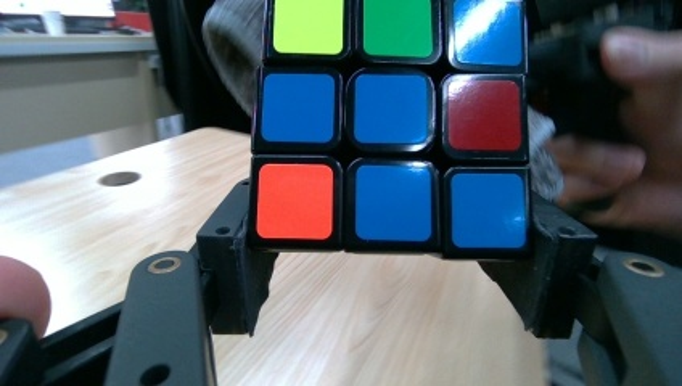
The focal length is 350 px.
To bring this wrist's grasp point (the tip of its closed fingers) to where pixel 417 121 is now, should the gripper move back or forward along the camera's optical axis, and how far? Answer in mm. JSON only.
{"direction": "back", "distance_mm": 34}

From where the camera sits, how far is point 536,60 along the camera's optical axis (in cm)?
15.7

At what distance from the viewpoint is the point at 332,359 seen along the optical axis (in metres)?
0.24

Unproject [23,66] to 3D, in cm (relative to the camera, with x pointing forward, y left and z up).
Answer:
(125.8, 115.0, 45.7)

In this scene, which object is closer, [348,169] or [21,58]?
[348,169]

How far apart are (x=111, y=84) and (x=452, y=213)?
1885 millimetres

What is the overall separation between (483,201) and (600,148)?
14.7cm

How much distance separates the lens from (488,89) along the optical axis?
77 mm

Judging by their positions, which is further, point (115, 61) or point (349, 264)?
point (115, 61)

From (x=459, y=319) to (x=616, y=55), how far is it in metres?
0.21

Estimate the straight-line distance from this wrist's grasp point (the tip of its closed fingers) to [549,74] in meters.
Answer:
0.11

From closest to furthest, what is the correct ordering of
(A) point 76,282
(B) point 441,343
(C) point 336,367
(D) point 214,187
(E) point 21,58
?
1. (C) point 336,367
2. (B) point 441,343
3. (A) point 76,282
4. (D) point 214,187
5. (E) point 21,58

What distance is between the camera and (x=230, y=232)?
0.07 m

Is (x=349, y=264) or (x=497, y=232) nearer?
(x=497, y=232)

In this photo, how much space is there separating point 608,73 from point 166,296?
18.6 cm

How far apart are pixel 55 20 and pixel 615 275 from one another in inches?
76.70

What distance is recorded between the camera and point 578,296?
73 millimetres

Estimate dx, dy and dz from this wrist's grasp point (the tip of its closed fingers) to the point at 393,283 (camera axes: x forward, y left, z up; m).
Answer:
(0.206, -0.038, -0.081)

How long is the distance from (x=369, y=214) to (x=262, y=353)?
20.6 cm

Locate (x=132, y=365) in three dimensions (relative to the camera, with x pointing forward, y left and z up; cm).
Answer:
(4.8, 2.9, -2.4)

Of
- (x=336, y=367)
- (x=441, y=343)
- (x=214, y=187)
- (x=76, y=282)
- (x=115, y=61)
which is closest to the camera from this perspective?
(x=336, y=367)

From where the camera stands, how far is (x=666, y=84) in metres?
0.15

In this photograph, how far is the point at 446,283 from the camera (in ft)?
1.06

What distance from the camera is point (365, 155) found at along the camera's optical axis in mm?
79

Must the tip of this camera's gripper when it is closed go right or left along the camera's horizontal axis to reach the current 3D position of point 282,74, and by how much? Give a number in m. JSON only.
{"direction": "left", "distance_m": 0.023}

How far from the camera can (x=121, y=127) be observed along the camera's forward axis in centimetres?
165.8

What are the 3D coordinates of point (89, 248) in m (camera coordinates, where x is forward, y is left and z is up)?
(0.330, 0.240, -0.053)
